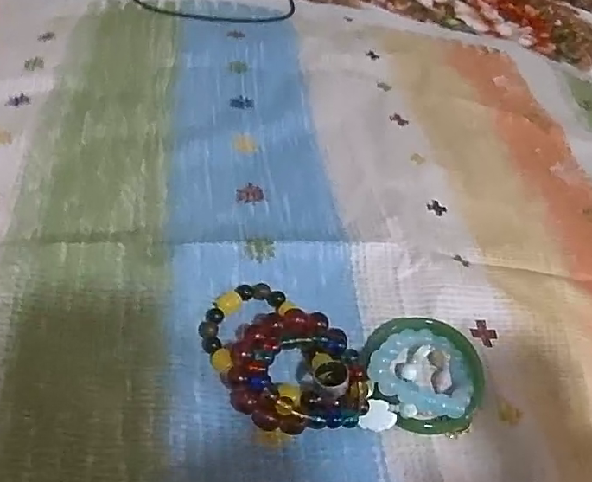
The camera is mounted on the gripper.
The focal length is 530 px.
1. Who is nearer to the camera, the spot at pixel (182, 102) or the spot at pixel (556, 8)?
The spot at pixel (182, 102).
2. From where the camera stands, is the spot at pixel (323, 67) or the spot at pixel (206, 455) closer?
The spot at pixel (206, 455).
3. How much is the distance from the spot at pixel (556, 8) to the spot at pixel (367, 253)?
751 mm.
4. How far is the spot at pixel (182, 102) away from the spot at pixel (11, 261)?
203 mm.
